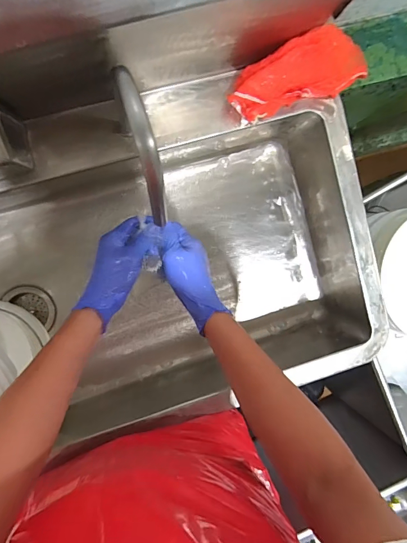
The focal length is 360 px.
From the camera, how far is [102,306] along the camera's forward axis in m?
0.473

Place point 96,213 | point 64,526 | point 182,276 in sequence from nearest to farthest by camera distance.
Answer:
point 64,526 → point 182,276 → point 96,213

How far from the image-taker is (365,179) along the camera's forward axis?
154.4 cm

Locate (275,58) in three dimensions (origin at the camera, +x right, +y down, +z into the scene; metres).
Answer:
(0.106, -0.312, 0.520)

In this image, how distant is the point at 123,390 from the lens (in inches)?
31.18

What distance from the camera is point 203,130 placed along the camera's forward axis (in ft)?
1.923

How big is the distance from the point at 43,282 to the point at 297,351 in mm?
567

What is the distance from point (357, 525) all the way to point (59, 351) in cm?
35.8

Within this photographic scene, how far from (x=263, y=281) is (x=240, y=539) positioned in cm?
57.7

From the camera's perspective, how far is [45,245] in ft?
2.423

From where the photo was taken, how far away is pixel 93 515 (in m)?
0.306

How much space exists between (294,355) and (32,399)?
0.559 metres

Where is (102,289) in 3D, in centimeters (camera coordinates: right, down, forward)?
(-13.6, 2.5, 47.8)

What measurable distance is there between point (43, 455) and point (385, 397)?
0.799m

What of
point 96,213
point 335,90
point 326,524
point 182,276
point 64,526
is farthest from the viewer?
point 96,213

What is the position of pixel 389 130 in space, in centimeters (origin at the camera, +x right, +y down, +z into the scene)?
(80.7, -61.1, 154.3)

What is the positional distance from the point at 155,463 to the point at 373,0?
35.15 inches

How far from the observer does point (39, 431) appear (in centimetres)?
36.7

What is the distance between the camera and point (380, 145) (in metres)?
1.602

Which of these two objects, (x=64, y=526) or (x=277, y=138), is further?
(x=277, y=138)

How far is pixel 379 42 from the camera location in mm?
779

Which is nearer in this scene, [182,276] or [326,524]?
[326,524]

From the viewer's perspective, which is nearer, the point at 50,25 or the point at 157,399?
the point at 50,25
